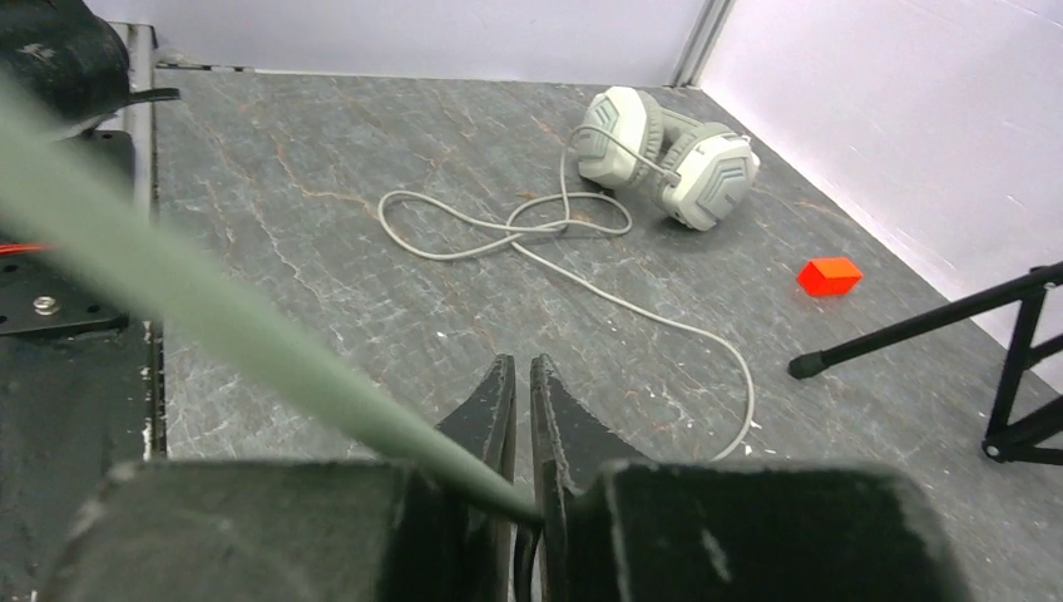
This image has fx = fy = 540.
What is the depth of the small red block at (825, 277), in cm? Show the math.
Physical span ≈ 5.8 cm
Edges: (797, 279), (861, 275)
Span in the image = √((861 - 797)² + (279 - 275)²) = 64 px
Depth = focal length · physical span / span in the image = 540 · 5.8 / 64 = 48.9 cm
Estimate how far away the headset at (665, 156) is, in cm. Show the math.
Physical span ≈ 16.3 cm
Edges: (584, 118), (744, 193)
Span in the image = √((744 - 584)² + (193 - 118)²) = 177 px
Depth = focal length · physical span / span in the image = 540 · 16.3 / 177 = 49.7 cm
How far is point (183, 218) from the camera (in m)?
0.384
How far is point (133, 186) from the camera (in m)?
0.387
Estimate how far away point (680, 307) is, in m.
0.451
